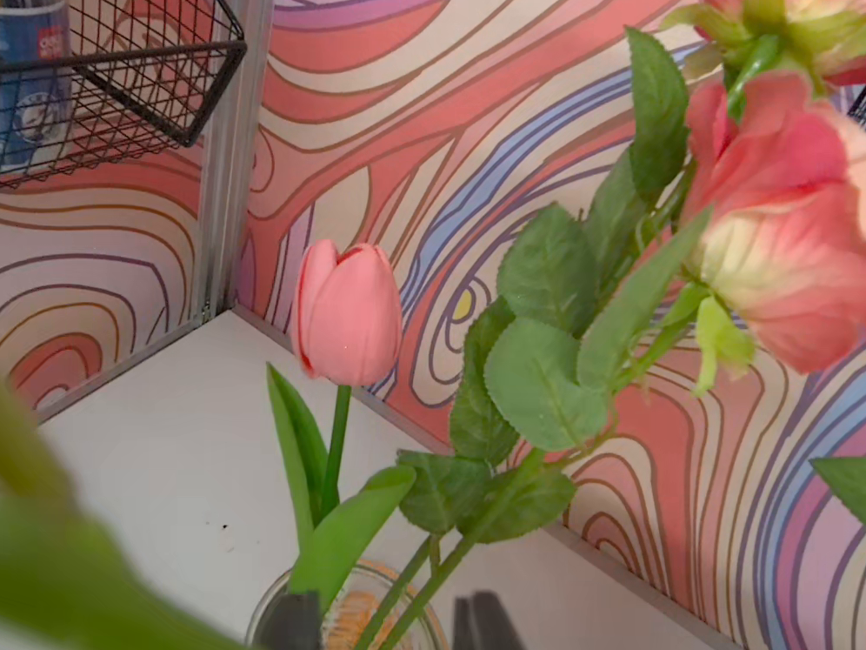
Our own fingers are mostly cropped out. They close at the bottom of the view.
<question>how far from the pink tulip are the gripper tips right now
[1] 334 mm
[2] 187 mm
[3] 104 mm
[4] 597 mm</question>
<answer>3</answer>
